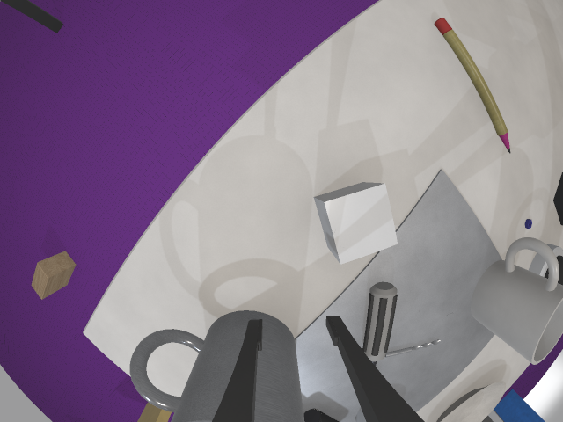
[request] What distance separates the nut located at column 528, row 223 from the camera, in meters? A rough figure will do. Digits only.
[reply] 0.17
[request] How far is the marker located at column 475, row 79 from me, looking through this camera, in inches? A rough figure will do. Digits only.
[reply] 6
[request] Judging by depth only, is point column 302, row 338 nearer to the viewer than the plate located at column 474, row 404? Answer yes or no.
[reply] Yes.
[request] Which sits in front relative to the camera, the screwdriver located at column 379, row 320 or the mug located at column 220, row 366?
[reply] mug
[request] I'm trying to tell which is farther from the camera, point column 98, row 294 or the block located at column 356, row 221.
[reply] point column 98, row 294
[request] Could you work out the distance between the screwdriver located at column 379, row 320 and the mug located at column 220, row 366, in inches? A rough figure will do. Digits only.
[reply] 4
